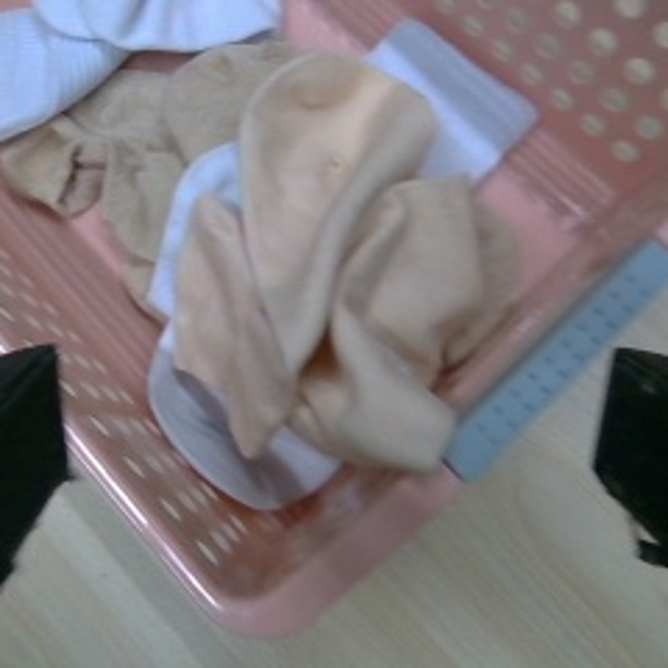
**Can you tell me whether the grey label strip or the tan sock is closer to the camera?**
grey label strip

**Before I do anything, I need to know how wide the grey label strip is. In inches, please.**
0.4

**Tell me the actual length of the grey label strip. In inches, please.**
3.1

